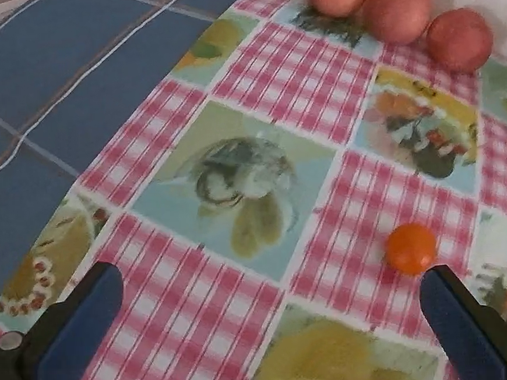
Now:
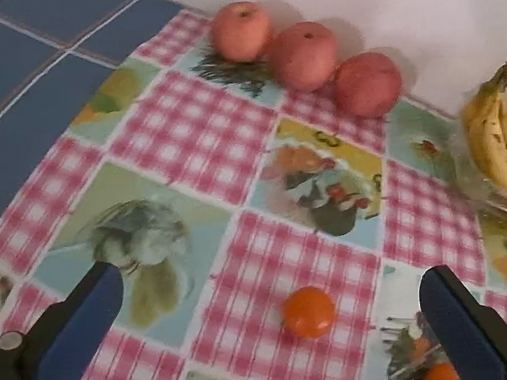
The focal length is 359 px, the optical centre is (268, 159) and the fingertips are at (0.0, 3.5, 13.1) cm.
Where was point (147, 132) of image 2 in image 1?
[250, 76]
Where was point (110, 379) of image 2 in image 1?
[204, 310]
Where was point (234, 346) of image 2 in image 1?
[335, 281]
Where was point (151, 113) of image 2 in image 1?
[253, 58]
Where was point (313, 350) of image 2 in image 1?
[412, 290]
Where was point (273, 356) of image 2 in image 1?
[372, 293]
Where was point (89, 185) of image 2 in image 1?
[192, 123]
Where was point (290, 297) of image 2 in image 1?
[391, 235]
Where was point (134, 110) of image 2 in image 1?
[236, 56]
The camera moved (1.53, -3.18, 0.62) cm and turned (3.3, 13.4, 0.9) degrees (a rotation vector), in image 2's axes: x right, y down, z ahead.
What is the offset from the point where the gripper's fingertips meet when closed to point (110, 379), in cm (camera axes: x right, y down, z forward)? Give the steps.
In image 1: (204, 310)
Lens distortion: too large to triangulate
Estimated depth ≈ 17.5 cm
Right of the camera ≈ -9.7 cm
Down from the camera ≈ 13.5 cm
Offset = (right, down, depth) - fingertips = (-9.7, 13.5, 17.5) - (0.0, 3.5, 13.1) = (-9.7, 10.0, 4.4) cm
Between the fingers? no
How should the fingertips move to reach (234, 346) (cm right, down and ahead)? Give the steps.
In image 1: (335, 281)
Lens distortion: too large to triangulate
Estimated depth ≈ 21.1 cm
Right of the camera ≈ -2.2 cm
Down from the camera ≈ 12.2 cm
Offset = (right, down, depth) - fingertips = (-2.2, 12.2, 21.1) - (0.0, 3.5, 13.1) = (-2.2, 8.7, 8.0) cm
Between the fingers? no
